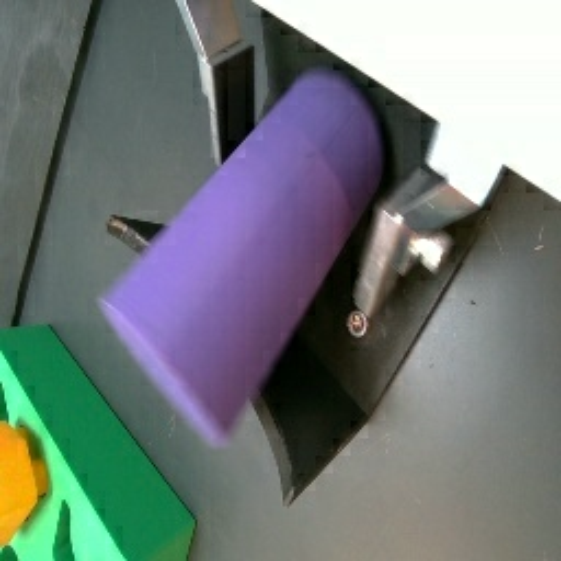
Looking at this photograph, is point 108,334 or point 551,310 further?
point 108,334

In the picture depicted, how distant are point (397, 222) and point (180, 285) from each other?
6.8cm

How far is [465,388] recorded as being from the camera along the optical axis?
144 millimetres

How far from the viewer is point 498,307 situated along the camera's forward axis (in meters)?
0.14

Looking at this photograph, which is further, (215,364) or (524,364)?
(524,364)

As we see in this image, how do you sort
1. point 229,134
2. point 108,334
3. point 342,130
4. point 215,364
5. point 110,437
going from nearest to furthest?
1. point 215,364
2. point 342,130
3. point 229,134
4. point 110,437
5. point 108,334

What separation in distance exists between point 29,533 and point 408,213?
30.9 centimetres

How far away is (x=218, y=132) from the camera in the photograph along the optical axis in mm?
149

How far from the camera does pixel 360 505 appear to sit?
0.552 feet

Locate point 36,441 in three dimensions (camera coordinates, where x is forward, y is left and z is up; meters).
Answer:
(0.248, 0.174, -0.087)

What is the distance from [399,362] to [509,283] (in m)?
0.05

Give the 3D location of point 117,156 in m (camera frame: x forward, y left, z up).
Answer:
(0.281, 0.129, 0.078)

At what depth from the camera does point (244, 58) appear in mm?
139

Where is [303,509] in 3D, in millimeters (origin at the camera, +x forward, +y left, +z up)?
(186, -16, -93)

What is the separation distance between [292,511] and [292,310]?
0.382 feet

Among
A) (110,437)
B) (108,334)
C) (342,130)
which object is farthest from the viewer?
(108,334)

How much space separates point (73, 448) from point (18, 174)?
21.6 cm

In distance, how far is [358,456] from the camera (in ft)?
0.55

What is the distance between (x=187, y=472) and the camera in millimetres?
234

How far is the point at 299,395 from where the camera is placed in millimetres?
141

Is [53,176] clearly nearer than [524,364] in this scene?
No

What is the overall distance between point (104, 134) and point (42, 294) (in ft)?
0.50

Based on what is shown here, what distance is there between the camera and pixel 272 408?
12.5 cm
